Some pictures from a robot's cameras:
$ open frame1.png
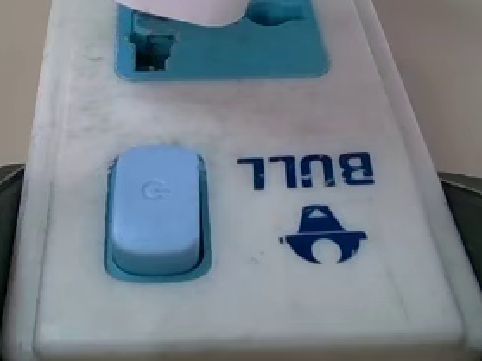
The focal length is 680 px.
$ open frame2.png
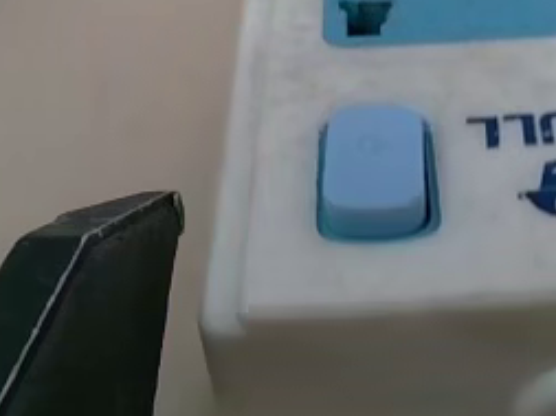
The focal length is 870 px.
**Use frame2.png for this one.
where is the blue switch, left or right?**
right

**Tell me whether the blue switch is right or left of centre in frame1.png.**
left

